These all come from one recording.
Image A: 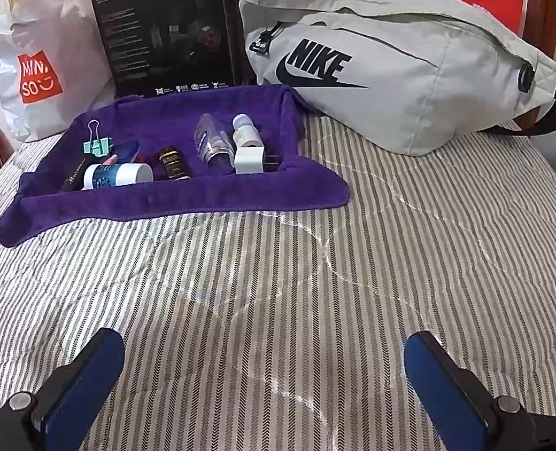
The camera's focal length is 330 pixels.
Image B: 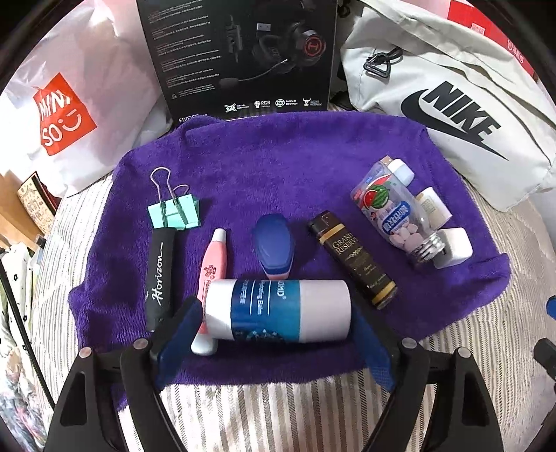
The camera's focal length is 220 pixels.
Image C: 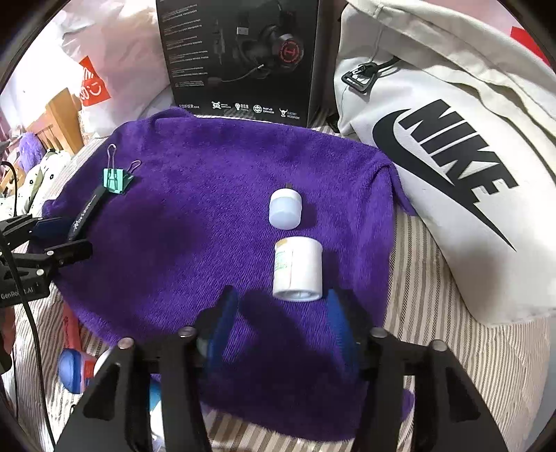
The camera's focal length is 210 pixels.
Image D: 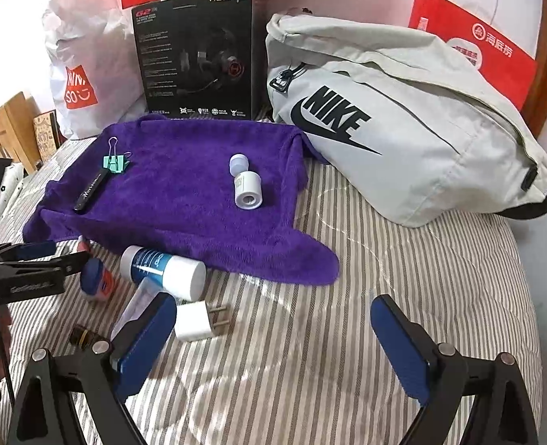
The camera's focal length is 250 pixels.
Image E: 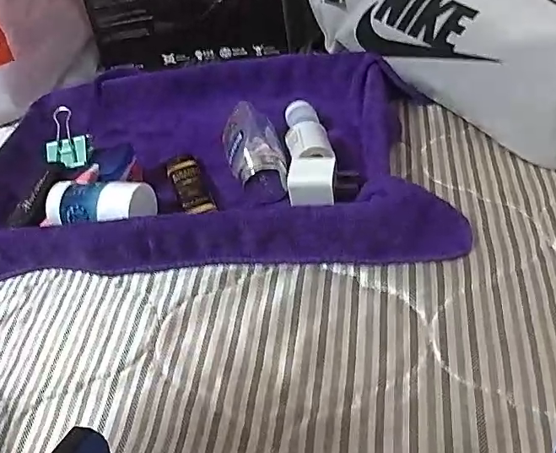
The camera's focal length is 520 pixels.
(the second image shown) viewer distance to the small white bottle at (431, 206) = 0.143 meters
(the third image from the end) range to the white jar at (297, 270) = 0.113 meters
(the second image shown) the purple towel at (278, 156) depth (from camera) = 0.204 meters
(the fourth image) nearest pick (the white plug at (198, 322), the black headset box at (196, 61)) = the white plug
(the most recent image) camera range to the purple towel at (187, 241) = 0.302 meters
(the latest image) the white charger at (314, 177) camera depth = 0.321 meters
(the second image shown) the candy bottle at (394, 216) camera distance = 0.137 meters
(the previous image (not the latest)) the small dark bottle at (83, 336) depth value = 0.161 meters
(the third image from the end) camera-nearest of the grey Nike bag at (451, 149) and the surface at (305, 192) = the grey Nike bag at (451, 149)
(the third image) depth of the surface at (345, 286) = 0.135 meters
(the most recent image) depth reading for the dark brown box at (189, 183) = 0.361 meters
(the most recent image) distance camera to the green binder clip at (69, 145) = 0.425 meters
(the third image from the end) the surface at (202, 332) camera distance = 0.076 meters
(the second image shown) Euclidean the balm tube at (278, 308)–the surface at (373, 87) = 0.268 meters
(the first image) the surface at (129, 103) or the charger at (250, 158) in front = the charger at (250, 158)
